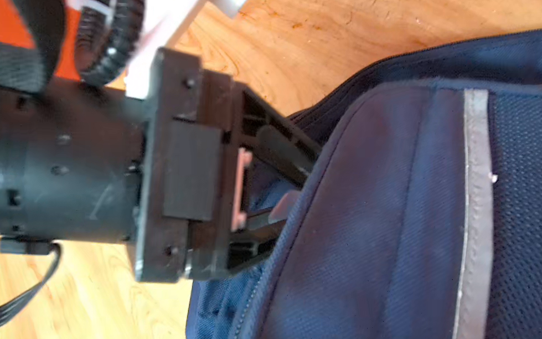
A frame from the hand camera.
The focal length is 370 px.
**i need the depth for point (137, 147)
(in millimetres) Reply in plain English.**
The z-distance from the camera to point (137, 147) is 123 mm.

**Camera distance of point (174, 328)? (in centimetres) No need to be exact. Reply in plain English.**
Looking through the camera, point (174, 328) is about 30 cm away.

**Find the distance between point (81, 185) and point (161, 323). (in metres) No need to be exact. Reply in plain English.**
The actual distance between point (81, 185) and point (161, 323) is close to 0.23 m.

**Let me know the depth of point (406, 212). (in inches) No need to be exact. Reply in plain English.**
The z-distance from the camera to point (406, 212) is 5 in.

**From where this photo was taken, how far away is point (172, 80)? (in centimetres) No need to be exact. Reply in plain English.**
The estimated depth of point (172, 80) from the camera is 11 cm.

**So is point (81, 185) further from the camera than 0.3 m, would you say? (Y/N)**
N

